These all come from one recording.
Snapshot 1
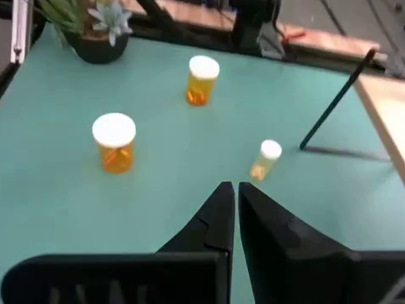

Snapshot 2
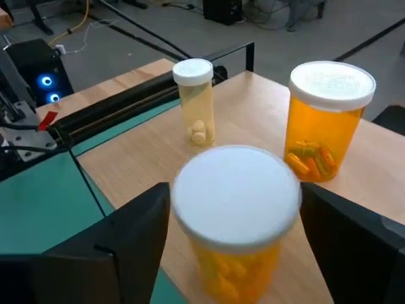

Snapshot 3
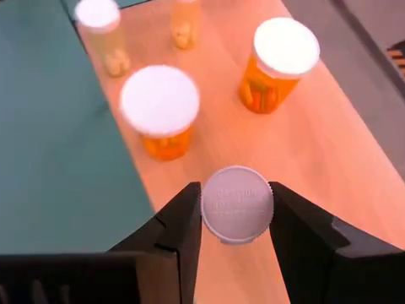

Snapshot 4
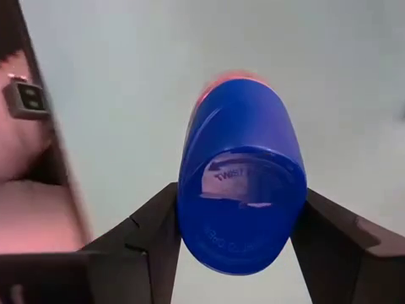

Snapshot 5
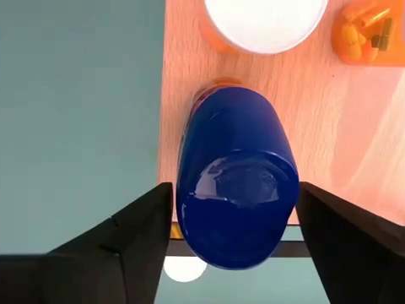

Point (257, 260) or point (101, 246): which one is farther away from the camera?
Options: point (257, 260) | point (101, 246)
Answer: point (257, 260)
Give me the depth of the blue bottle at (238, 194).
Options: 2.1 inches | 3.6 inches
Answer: 3.6 inches
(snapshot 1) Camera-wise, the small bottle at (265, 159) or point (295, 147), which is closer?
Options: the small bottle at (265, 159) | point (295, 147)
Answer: the small bottle at (265, 159)
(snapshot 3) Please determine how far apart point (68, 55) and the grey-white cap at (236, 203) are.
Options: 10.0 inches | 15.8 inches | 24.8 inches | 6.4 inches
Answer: 15.8 inches
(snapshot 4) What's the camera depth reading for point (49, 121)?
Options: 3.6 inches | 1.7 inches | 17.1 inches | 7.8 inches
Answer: 17.1 inches
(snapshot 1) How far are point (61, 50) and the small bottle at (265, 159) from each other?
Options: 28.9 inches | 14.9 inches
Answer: 14.9 inches
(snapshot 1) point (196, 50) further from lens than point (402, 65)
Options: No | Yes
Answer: No
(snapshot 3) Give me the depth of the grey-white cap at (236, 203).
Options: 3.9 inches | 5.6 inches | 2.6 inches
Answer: 3.9 inches
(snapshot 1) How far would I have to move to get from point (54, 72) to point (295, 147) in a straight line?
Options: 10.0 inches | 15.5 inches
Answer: 15.5 inches
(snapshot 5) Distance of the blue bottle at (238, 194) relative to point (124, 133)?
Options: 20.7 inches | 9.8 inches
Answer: 9.8 inches
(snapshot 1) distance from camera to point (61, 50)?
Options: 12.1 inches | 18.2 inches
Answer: 18.2 inches
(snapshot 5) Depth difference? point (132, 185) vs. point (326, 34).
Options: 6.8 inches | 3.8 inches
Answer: 6.8 inches
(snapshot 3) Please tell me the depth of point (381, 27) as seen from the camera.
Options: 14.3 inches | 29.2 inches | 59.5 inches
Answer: 59.5 inches
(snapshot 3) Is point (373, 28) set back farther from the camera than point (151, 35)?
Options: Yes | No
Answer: Yes
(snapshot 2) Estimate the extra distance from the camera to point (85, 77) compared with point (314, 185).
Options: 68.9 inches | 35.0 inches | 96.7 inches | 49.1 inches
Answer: 96.7 inches
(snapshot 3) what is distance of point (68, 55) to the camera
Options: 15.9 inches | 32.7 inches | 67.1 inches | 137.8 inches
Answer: 15.9 inches
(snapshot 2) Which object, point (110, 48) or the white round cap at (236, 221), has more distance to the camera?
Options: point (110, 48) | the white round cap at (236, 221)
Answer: point (110, 48)
